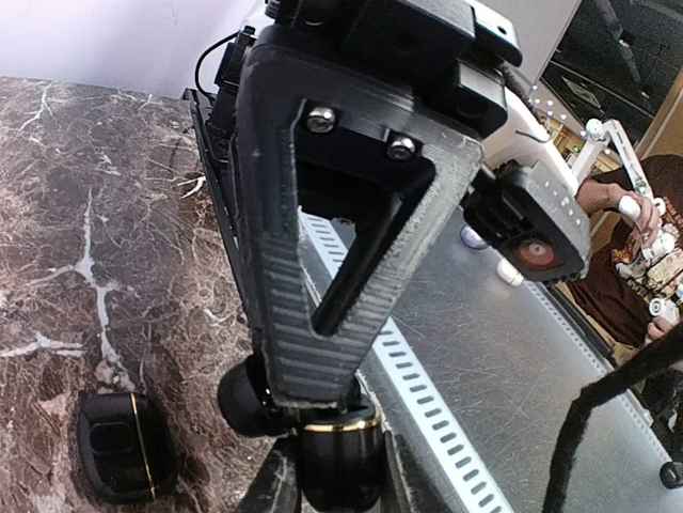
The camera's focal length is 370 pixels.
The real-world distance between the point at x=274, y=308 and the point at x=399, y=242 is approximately 33 millimeters.
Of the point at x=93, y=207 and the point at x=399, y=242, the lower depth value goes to the point at x=399, y=242.
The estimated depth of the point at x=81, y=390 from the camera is 149 millimeters.
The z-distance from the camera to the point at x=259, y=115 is 76 millimeters.
